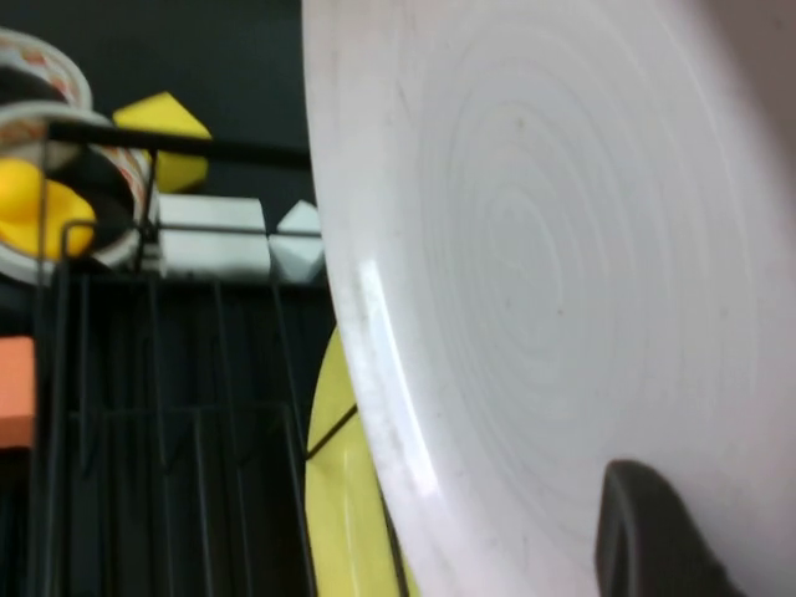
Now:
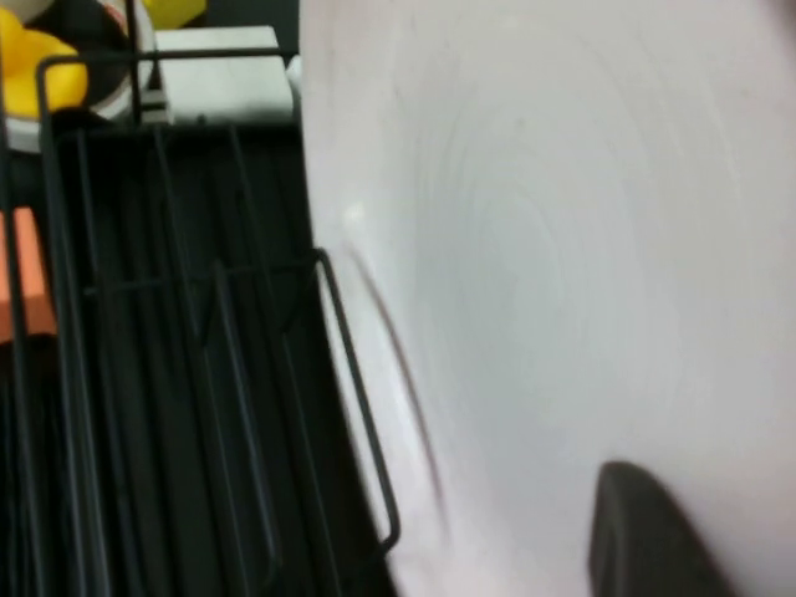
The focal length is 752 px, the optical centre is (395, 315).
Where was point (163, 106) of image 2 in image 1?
[158, 257]
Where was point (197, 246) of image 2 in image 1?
[168, 387]
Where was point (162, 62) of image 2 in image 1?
[163, 231]
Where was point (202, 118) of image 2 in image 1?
[191, 275]
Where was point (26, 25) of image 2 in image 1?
[47, 176]
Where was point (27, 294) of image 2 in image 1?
[13, 414]
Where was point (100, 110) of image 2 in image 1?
[102, 255]
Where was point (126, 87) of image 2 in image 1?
[129, 239]
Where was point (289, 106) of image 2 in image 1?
[267, 269]
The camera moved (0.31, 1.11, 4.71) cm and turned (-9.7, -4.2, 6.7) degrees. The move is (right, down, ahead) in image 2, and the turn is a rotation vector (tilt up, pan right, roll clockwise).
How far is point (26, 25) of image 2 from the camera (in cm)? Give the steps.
In image 1: (47, 176)
Lens distortion: small
Without the rotation = (47, 176) rotated by (9.7, 4.2, -6.7) degrees = (78, 86)
Disparity in y = 86 - 25 = 61 px
Pixels from centre = 86 - 315 = -229 px
Depth = (focal length * move down - pixels from centre * move ahead) / disparity = (752 * 1.11 - (-229) * 4.71) / 61 = (834.72 - (-1078.59)) / 61 = 1913.31 / 61 = 31.4 cm
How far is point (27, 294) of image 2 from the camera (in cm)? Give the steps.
In image 1: (13, 414)
Lens distortion: small
Without the rotation = (13, 414) rotated by (9.7, 4.2, -6.7) degrees = (90, 324)
Disparity in x = 90 - 27 = 63 px
Pixels from centre = 90 - 395 = -305 px
Depth = (focal length * move right - pixels from centre * move ahead) / disparity = (752 * 0.31 - (-305) * 4.71) / 63 = (233.12 - (-1436.55)) / 63 = 1669.67 / 63 = 26.5 cm
